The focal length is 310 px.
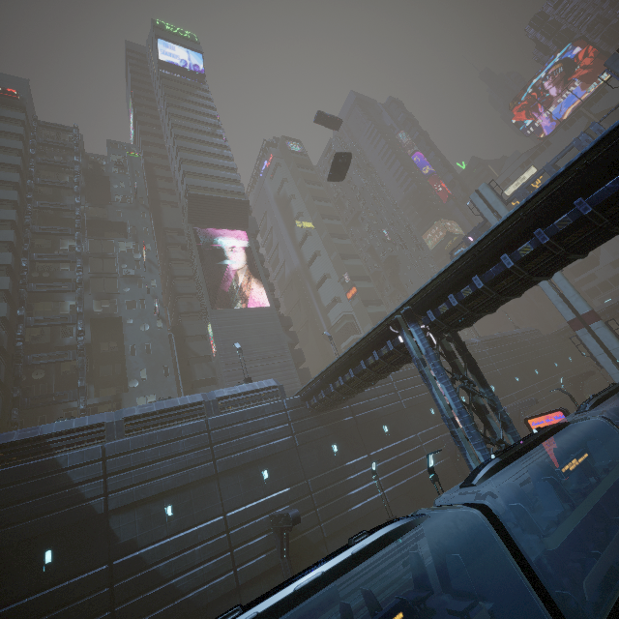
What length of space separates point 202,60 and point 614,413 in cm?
8317

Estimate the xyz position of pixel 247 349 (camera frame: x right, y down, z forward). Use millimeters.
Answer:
(-7729, 4973, 38344)

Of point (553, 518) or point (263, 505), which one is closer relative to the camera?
point (553, 518)

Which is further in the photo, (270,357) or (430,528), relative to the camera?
(270,357)

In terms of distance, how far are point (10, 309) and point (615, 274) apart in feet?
368

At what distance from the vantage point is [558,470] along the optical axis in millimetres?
8570

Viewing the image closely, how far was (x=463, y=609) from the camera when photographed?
5.81 metres

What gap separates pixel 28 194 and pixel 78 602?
4095 centimetres

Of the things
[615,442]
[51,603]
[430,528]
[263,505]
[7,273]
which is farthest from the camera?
[7,273]

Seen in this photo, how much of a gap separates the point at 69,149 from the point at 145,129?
1804 cm

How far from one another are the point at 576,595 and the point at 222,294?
6209cm

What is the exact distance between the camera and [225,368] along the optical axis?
35.9 metres

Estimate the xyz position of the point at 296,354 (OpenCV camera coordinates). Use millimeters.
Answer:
(-1887, 6498, 44719)

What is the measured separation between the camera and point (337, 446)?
24.7m

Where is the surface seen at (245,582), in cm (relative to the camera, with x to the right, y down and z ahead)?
(-370, 1573, 1781)

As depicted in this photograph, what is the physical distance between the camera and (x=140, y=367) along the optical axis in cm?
3341

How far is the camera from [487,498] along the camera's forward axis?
13.0 m

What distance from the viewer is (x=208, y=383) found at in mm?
37562

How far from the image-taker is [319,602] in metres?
6.46

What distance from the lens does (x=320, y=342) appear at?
225ft

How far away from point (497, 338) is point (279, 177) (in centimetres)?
6259

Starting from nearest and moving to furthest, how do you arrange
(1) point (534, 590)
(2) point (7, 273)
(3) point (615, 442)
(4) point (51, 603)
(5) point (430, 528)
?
(1) point (534, 590)
(5) point (430, 528)
(3) point (615, 442)
(4) point (51, 603)
(2) point (7, 273)

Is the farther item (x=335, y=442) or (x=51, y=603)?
(x=335, y=442)
